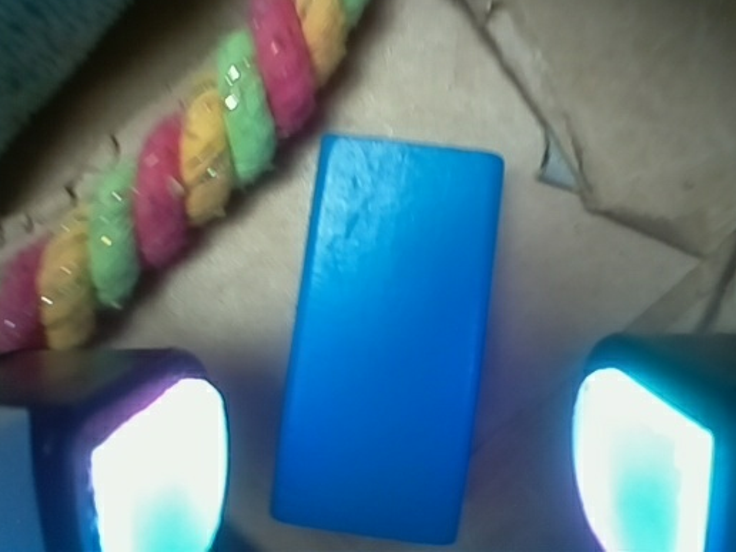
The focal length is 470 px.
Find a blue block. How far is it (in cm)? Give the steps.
Pixel: (382, 380)
Opposite edges: (295, 327), (481, 351)
Span in the image = √((481 − 295)² + (351 − 327)²) = 188 px
True span ≈ 3.2 cm
Depth = focal length × true span / span in the image = 470 × 3.2 / 188 = 8.0 cm
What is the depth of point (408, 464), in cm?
7.8
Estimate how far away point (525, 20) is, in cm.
9.4
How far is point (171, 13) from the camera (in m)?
0.098
